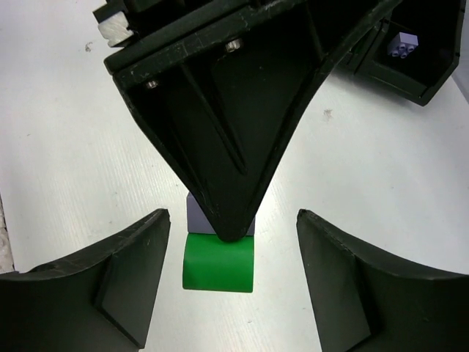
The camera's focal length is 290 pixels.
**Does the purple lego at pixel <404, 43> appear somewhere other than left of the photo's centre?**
yes

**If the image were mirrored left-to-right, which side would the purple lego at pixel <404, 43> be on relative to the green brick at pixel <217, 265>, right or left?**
left

